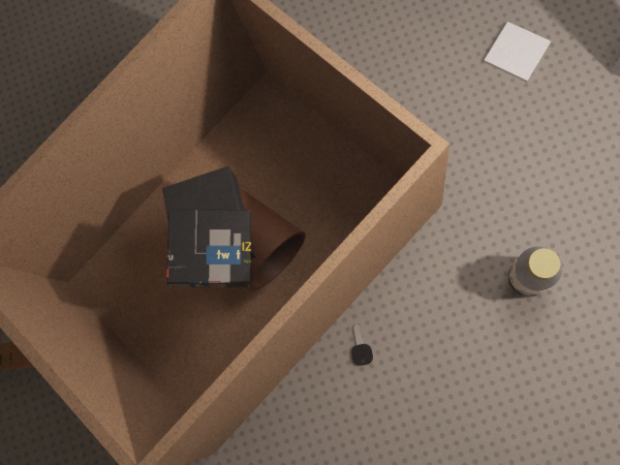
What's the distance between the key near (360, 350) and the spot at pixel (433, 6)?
44.8 cm
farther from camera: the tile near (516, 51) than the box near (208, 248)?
yes
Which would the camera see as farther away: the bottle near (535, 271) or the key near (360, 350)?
the key
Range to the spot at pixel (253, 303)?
79.7 cm
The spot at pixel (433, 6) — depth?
84.2 cm
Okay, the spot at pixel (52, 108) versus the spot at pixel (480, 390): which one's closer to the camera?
the spot at pixel (480, 390)
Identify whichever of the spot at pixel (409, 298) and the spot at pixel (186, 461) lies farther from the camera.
the spot at pixel (409, 298)
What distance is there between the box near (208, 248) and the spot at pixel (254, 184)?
19.8 cm
